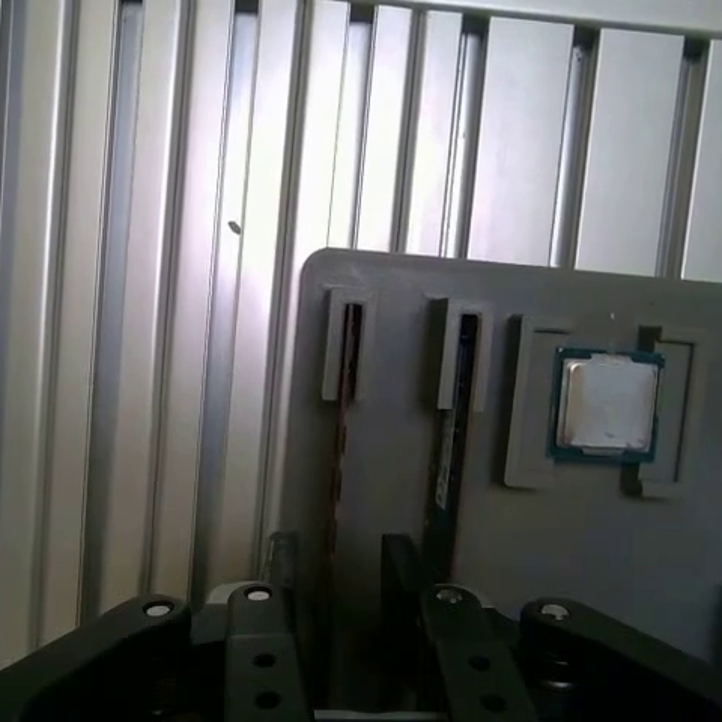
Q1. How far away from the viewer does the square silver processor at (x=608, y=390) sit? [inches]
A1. That's 7.7 inches.

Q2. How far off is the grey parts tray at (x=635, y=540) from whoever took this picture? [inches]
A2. That's 8.3 inches.

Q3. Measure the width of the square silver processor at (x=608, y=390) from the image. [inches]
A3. It's about 1.3 inches across.

